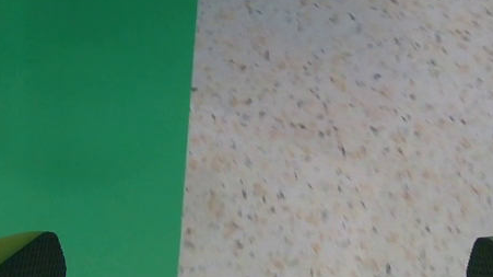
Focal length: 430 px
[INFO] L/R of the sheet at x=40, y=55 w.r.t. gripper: Left
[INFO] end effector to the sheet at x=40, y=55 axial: 2.9 in
